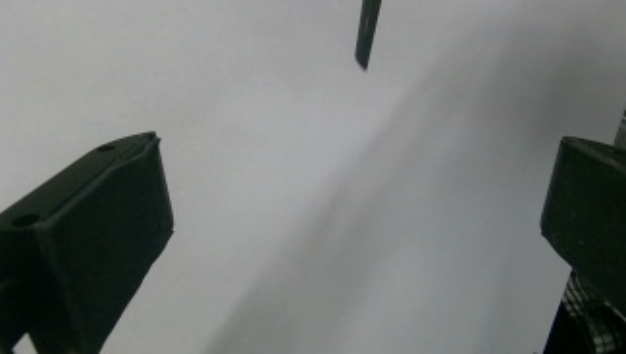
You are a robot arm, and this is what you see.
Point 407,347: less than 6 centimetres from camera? nope
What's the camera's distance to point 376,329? 15.2 centimetres
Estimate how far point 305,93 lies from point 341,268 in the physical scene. 8.8 centimetres
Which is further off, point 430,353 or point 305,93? point 305,93
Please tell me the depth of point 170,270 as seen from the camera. 15.4 centimetres
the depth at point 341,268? 16.2 centimetres
